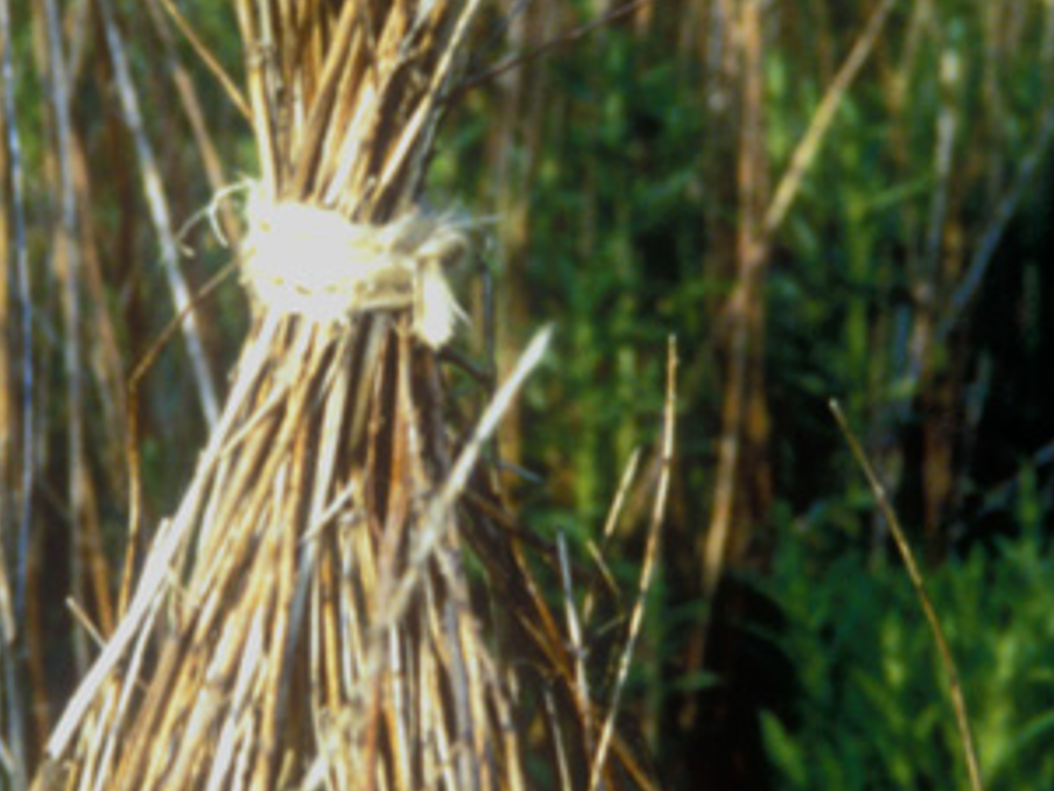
The distance from the camera to the white twine tie at [351, 264] is 108.0 cm.
The vector from the white twine tie at [351, 264] to the surface at [411, 761] has a length of 21.5 cm.
The surface at [400, 537] and the surface at [414, 736] sit about 8.9 cm from each other.
The surface at [288, 526] is at a depth of 108.4 cm.
